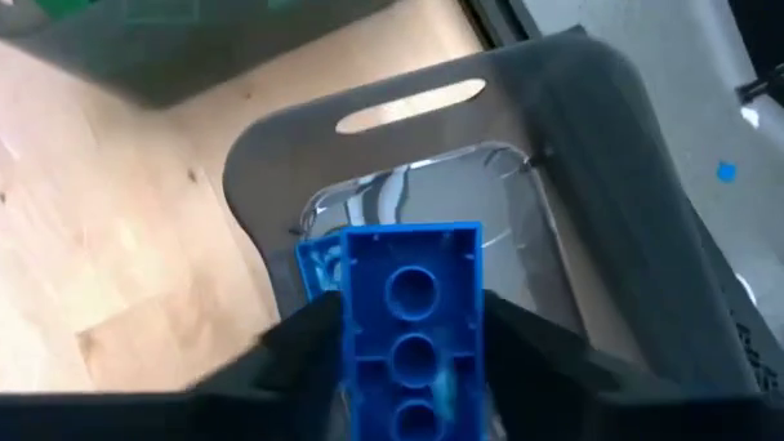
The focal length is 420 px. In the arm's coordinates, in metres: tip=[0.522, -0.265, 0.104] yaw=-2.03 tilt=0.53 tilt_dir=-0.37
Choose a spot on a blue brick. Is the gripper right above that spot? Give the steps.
Blue brick: pixel (410, 338)
Going straight down, the gripper lands at: (416, 305)
Gap right in the picture: about -0.002 m
Gap up in the picture: about -0.008 m
Picture right, in the arm's axes = (cos(yaw), sin(yaw)) = (cos(-2.03), sin(-2.03)) = (-0.443, -0.896)
Picture up, in the arm's axes = (-sin(yaw), cos(yaw)) = (0.896, -0.443)
Move = gap right * picture right + gap up * picture up = -0.002 * (-0.443, -0.896) + (-0.008) * (0.896, -0.443) = (-0.006, 0.005) m
Goal = tip + move = (0.522, -0.265) + (-0.006, 0.005) = (0.516, -0.260) m
Length of the move = sqrt((-0.006)^2 + 0.005^2) = 0.008 m
Lined up (within 0.02 m)? 0.008 < 0.02, so yes
